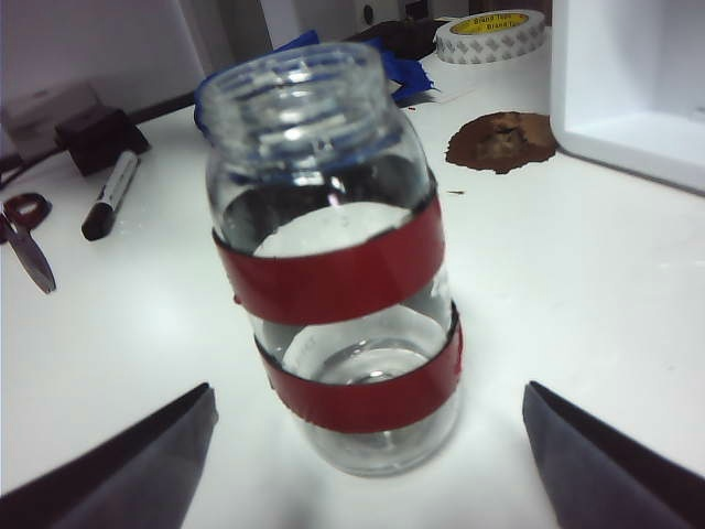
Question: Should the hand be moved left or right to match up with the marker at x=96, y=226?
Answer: Confirmed: left.

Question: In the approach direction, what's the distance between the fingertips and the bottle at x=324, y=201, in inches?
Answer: 1.4 in in the pointing direction.

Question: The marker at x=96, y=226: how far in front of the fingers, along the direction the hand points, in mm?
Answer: 248 mm ahead.

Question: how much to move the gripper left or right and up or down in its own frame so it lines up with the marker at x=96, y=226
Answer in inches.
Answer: The gripper should go 7.1 in to the left and 3.1 in down.

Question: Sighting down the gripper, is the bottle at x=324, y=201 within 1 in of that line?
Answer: No.

